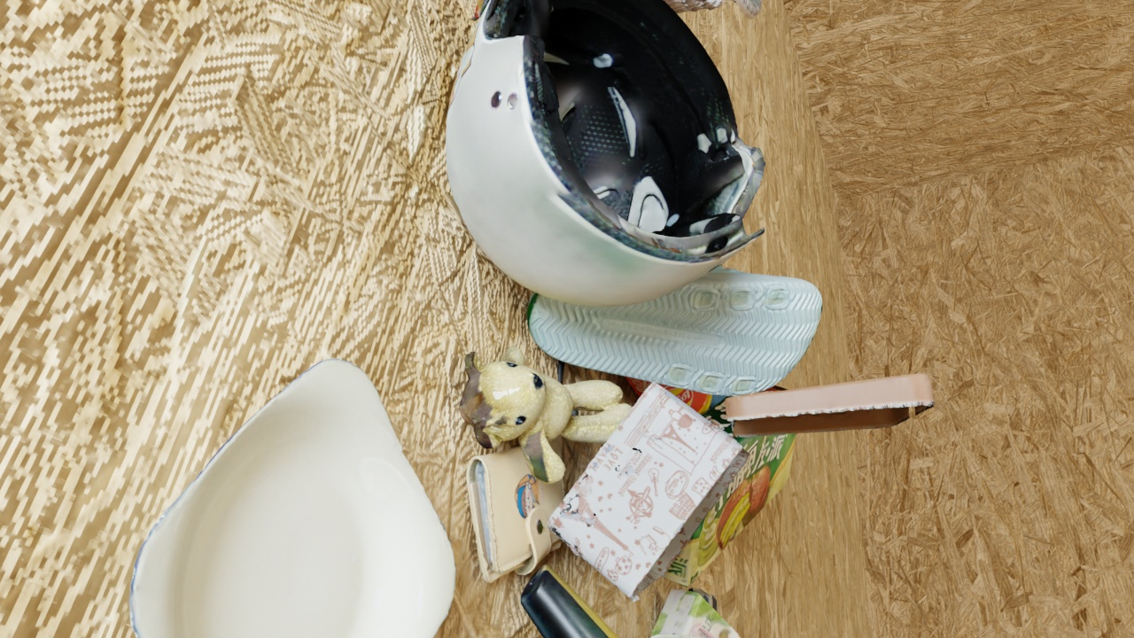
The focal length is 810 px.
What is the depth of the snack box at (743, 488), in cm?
81.8
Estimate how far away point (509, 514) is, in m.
0.556
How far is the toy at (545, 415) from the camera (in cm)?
56.7
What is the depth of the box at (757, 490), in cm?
60.9
